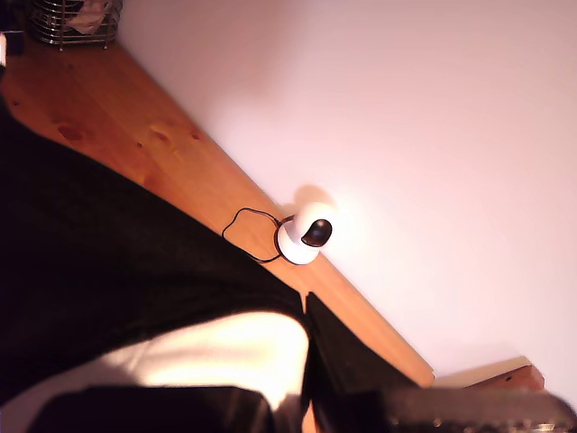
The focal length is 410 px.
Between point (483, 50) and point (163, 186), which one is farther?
point (163, 186)

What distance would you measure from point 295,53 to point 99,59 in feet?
1.37

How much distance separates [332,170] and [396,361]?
1.165 feet

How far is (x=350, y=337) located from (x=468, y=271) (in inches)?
23.37

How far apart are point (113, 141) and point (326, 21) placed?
0.40m

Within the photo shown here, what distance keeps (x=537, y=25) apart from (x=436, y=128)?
16.1cm

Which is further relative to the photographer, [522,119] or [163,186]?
[163,186]

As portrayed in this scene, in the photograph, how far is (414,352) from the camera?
0.76 meters

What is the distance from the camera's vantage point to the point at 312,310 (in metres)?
0.11

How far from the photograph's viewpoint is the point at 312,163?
713 millimetres

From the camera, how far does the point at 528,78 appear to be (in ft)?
1.58

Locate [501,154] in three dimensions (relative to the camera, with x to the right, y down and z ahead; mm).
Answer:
(269, -80, 534)

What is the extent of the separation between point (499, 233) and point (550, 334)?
171mm

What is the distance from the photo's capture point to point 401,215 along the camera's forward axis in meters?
0.66

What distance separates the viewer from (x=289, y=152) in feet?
2.40

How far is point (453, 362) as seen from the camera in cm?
72.1

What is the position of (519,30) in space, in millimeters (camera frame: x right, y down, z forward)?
(256, -212, 467)

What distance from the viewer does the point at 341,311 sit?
2.405 feet

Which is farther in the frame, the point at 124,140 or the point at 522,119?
the point at 124,140

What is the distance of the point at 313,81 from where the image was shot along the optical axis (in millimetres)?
646

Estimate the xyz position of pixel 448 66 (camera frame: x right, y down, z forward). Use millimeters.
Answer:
(197, -192, 526)
